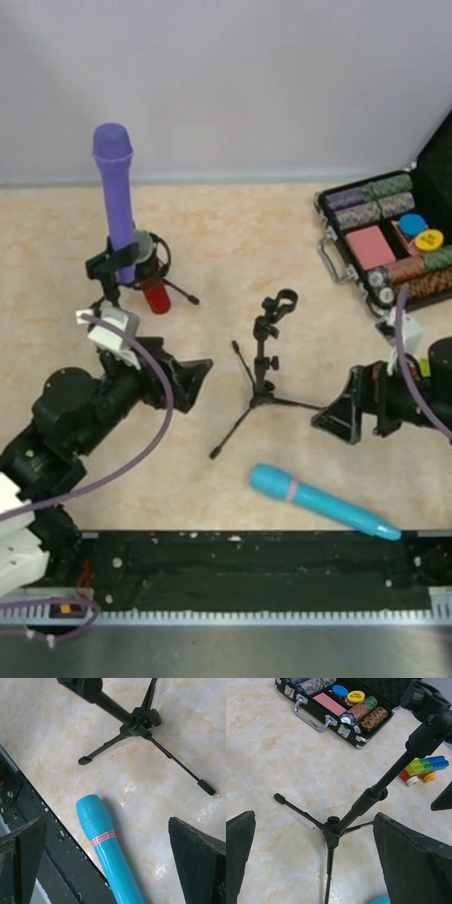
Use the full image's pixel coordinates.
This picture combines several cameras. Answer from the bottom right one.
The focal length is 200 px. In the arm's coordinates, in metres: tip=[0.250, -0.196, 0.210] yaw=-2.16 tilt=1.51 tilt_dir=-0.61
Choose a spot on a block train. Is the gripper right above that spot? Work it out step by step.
Block train: pixel (423, 768)
Where the gripper would land: (278, 879)
Error right in the image ≈ 0.308 m
Error up in the image ≈ 0.249 m
Image right, in the arm's axes = (cos(yaw), sin(yaw)) = (cos(-2.16), sin(-2.16)) = (-0.556, -0.831)
Image up, in the arm's axes = (-sin(yaw), cos(yaw)) = (0.831, -0.556)
Move = error right * image right + error up * image up = 0.308 * (-0.556, -0.831) + 0.249 * (0.831, -0.556) = (0.036, -0.394) m
Target = tip + move = (0.250, -0.196) + (0.036, -0.394) = (0.286, -0.590) m
Distance to move = sqrt(0.036^2 + (-0.394)^2) = 0.396 m
Lined up (within 0.02 m)? 0.396 >= 0.02, so no
